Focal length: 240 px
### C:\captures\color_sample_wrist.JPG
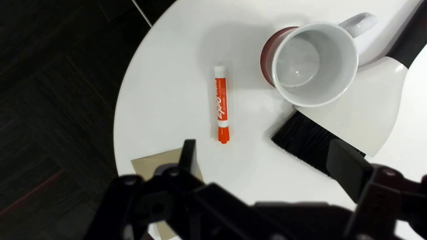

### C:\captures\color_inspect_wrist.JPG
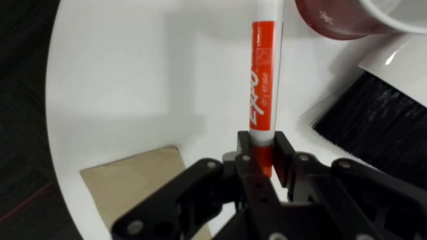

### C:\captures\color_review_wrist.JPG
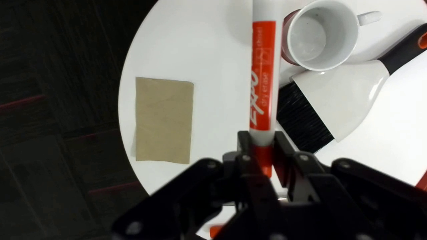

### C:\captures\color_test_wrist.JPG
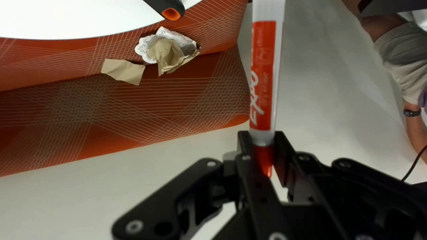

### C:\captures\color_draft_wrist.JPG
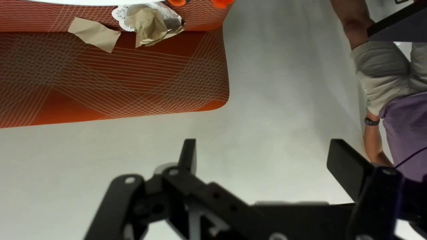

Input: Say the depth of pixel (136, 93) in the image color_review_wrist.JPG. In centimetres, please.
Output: 44.5 centimeters.
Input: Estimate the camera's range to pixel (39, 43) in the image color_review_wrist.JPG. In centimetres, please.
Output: 112.3 centimeters.
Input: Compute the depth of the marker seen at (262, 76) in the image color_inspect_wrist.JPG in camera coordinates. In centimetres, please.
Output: 14.1 centimeters.
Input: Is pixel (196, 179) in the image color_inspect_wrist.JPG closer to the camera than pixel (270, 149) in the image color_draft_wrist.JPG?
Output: Yes.
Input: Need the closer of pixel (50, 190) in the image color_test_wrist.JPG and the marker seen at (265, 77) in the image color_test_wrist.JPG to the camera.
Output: The marker seen at (265, 77) in the image color_test_wrist.JPG.
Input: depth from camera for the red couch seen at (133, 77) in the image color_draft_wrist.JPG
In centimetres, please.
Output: 103.6 centimeters.
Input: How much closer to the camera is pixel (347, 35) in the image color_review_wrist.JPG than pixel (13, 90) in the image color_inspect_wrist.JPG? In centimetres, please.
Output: 60.3 centimeters.
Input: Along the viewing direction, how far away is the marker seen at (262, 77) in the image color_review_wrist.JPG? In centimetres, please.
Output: 14.3 centimeters.
